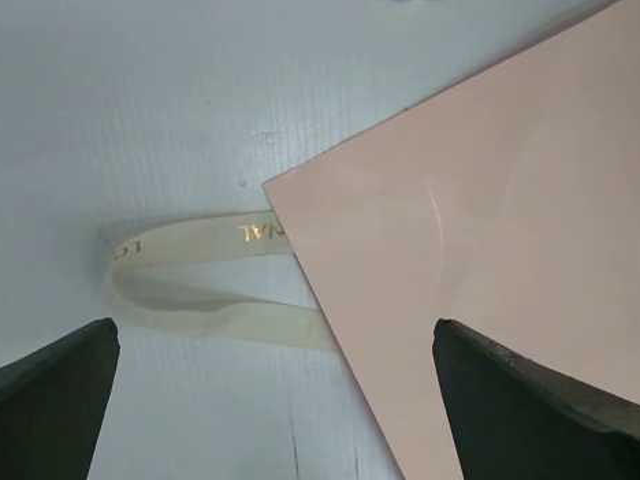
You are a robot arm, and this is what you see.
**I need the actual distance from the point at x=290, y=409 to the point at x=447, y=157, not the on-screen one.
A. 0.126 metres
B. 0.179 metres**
B. 0.179 metres

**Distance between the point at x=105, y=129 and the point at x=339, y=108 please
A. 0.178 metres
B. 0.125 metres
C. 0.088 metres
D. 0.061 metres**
B. 0.125 metres

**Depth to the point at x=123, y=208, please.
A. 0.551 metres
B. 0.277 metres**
B. 0.277 metres

